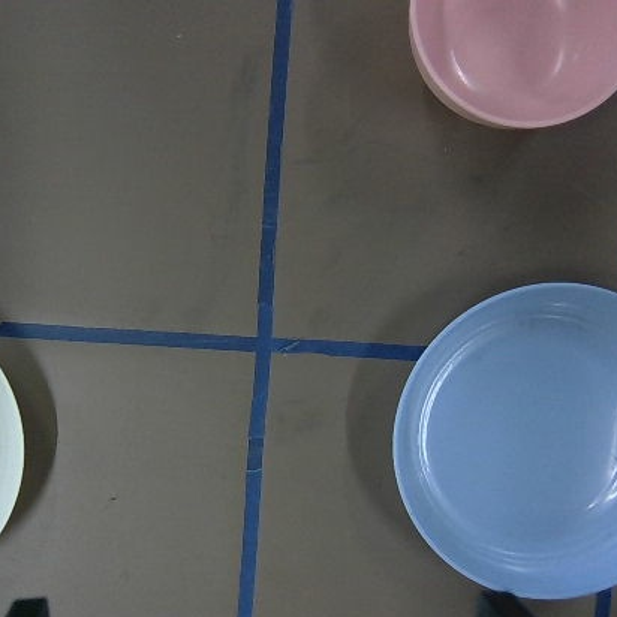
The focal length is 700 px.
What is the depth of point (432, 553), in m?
0.468
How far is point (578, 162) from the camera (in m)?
0.449
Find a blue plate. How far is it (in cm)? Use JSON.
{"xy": [538, 460], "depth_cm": 45.7}
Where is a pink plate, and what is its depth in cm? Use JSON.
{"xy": [511, 63], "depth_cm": 44.0}
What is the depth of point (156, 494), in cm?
47.0
